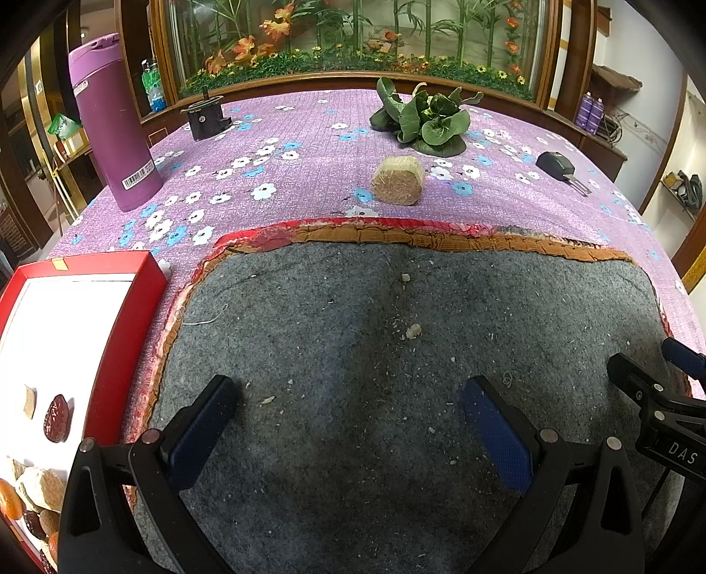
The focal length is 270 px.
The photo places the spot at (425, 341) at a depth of 12.1 cm.
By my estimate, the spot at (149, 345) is 11.6 cm from the camera.
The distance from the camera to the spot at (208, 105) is 29.0 cm.
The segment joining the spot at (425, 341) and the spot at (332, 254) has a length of 6.8 cm.
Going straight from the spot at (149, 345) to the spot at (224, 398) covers 6.4 cm.
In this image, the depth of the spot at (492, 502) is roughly 7.6 cm.
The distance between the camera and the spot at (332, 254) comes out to 14.8 cm.
